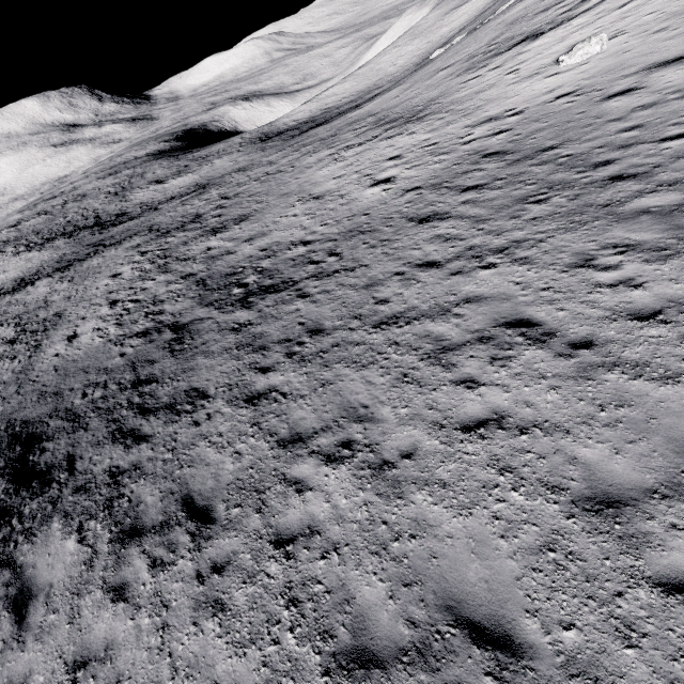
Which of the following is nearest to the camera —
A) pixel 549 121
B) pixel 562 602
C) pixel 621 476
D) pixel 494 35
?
pixel 562 602

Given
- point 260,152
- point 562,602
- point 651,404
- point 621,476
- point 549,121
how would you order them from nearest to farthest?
point 562,602, point 621,476, point 651,404, point 549,121, point 260,152

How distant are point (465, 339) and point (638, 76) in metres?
14.2

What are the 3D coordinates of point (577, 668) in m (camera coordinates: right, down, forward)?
(2.73, 3.78, 3.96)

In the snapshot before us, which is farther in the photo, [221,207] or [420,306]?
[221,207]

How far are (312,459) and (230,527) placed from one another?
2.09 metres

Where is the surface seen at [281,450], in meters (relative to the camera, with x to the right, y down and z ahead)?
(-1.39, 2.50, 7.87)

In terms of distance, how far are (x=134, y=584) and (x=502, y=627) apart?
673 centimetres

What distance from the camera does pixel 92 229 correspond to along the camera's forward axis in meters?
44.4

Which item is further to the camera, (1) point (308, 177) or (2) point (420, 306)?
(1) point (308, 177)

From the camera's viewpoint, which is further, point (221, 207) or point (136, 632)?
point (221, 207)

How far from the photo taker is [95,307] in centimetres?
2062

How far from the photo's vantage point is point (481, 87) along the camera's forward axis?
21.0 metres

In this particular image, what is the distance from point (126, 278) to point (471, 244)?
22.2 meters

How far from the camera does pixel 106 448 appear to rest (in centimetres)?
1029

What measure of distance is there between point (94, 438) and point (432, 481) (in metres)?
10.6

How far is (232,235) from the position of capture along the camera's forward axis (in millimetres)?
21609

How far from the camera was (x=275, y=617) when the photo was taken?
216 inches

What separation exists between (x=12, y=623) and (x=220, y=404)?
592 cm

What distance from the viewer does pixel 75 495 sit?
9.24m

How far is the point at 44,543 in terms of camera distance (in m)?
8.37

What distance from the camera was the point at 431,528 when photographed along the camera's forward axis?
18.3ft

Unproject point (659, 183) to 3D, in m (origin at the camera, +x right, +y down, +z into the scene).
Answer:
(8.44, -4.21, 9.08)
